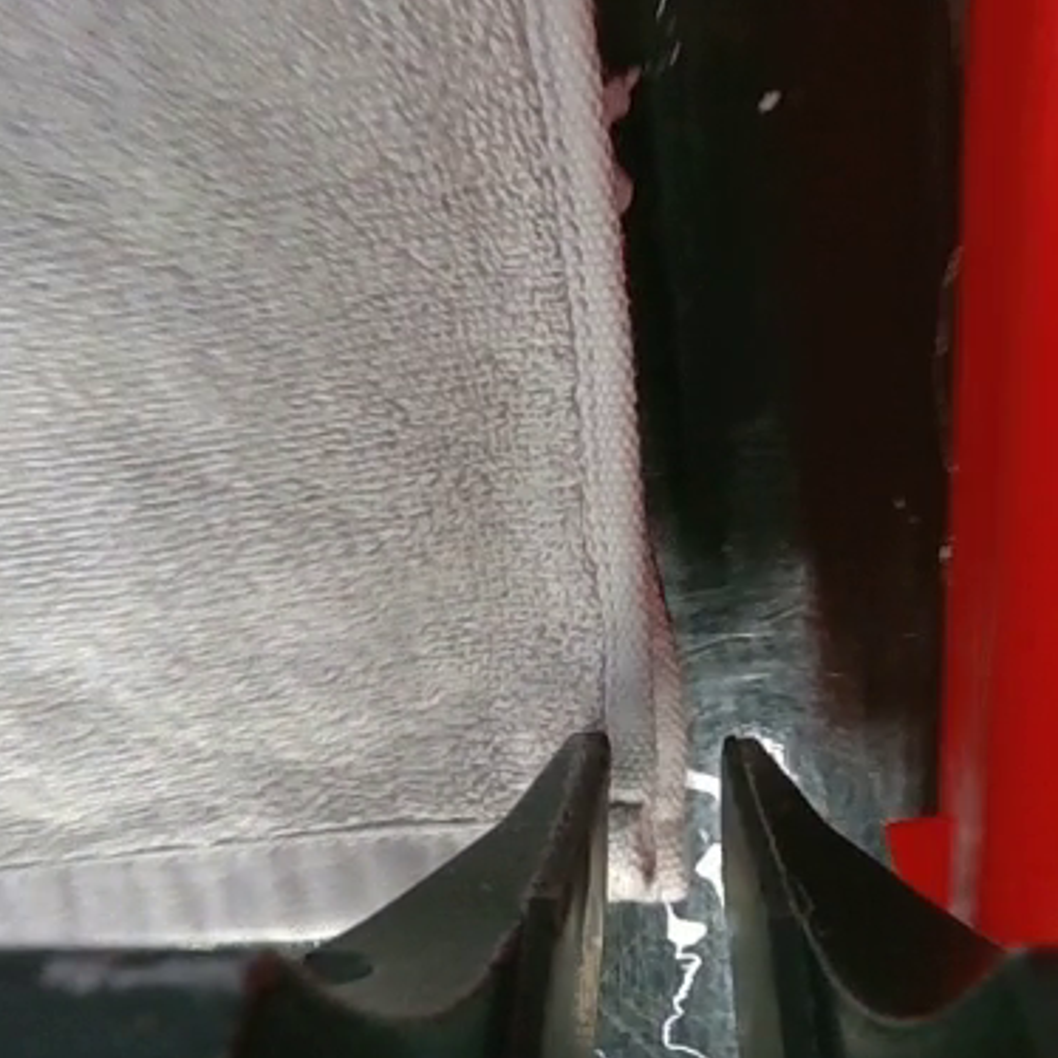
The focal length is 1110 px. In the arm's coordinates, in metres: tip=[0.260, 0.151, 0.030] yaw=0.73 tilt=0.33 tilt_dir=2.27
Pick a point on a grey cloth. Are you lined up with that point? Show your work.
Grey cloth: pixel (202, 536)
Going straight down, the gripper lands at: (662, 714)
Gap right in the picture ~ -0.060 m
Gap up in the picture ~ 0.029 m
Picture right, in the arm's axes = (cos(yaw), sin(yaw)) = (cos(0.73), sin(0.73)) = (0.745, 0.667)
Picture up, in the arm's axes = (-sin(yaw), cos(yaw)) = (-0.667, 0.745)
Move = gap right * picture right + gap up * picture up = -0.060 * (0.745, 0.667) + 0.029 * (-0.667, 0.745) = (-0.064, -0.018) m
Goal = tip + move = (0.260, 0.151) + (-0.064, -0.018) = (0.196, 0.133) m
Distance to move = sqrt((-0.064)**2 + (-0.018)**2) = 0.066 m
Lined up (within 0.02 m)? 0.066 >= 0.02, so no
